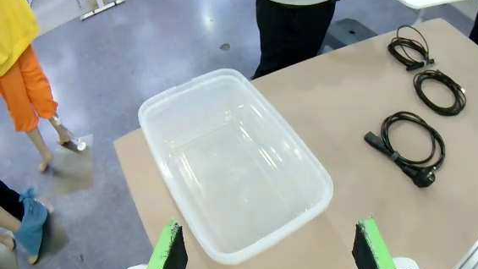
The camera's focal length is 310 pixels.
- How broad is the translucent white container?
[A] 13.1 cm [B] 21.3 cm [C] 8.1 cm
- [B]
